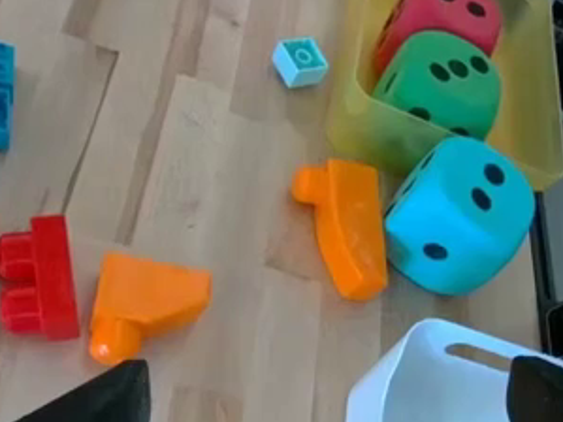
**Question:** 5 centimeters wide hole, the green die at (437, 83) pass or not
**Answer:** no

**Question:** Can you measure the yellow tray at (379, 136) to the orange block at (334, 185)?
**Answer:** 6.0 centimeters

